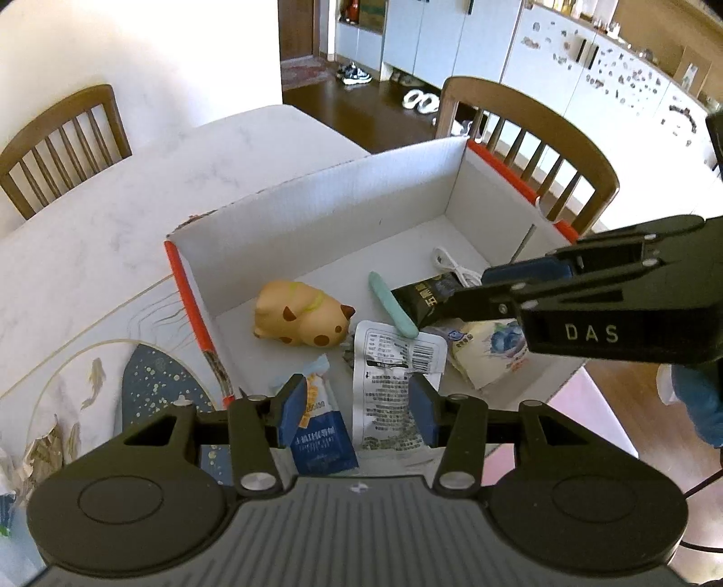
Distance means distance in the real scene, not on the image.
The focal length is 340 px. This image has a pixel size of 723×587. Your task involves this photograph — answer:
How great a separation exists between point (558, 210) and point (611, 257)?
60.8 centimetres

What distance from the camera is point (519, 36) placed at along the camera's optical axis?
1195 mm

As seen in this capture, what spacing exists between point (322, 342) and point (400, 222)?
0.15 meters

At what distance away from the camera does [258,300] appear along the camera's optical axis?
245 mm

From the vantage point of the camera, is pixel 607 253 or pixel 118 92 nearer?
pixel 607 253

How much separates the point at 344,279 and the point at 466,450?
0.839 ft

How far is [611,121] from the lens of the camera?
43.04 inches

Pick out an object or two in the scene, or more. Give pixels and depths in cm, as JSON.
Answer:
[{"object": "white box", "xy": [316, 212], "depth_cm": 26.4}, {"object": "blue snack packet", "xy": [323, 440], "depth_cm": 22.0}, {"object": "white sachet", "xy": [393, 384], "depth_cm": 23.1}, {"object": "toy dog", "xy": [301, 314], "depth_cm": 24.8}, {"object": "desk", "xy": [91, 226], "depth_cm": 34.0}]

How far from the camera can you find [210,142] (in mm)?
435

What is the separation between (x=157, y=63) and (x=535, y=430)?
48.39 inches

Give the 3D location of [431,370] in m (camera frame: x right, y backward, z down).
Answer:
(0.054, -0.241, 0.051)

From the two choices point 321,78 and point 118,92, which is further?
point 321,78

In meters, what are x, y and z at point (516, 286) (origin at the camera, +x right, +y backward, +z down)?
(0.072, -0.141, -0.006)

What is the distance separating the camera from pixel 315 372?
0.25 metres

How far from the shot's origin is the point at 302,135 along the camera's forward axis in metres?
0.45

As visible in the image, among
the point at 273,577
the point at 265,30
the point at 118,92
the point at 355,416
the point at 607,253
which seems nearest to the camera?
the point at 273,577

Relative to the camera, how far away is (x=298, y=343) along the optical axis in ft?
0.87

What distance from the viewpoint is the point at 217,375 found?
0.16m
